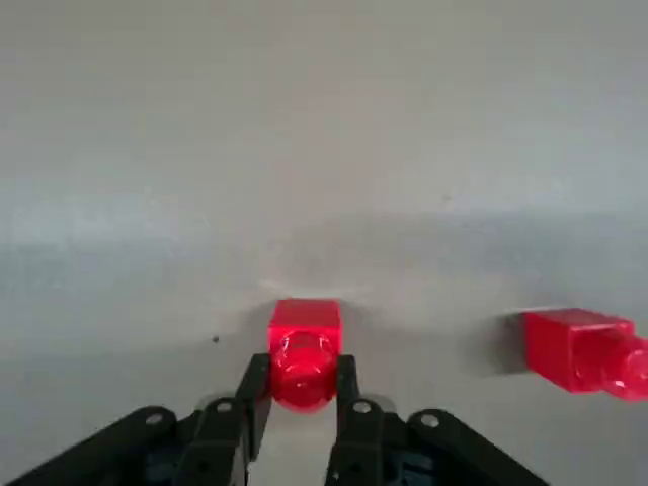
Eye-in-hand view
- camera proximity the point at (336, 354) vs the point at (436, 290): The point at (336, 354).
- camera depth of the point at (258, 47): 191 mm.
- est. distance the point at (462, 239) to the point at (145, 368): 169 mm.
- real distance the point at (336, 354) to the point at (436, 290): 71 mm.
